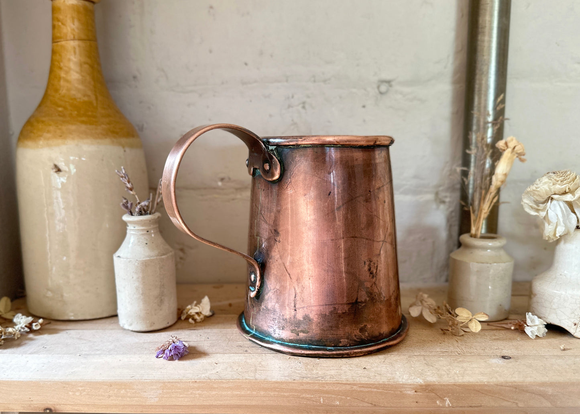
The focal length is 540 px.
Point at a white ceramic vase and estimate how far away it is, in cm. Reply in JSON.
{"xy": [145, 277], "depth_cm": 35.2}
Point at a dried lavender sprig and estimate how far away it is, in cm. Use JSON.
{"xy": [127, 182], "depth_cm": 35.5}
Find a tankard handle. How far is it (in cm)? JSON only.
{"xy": [253, 165], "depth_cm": 33.9}
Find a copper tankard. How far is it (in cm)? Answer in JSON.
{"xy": [315, 242], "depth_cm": 32.0}
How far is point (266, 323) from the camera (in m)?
0.338
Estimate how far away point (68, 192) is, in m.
0.365
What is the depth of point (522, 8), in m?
0.425
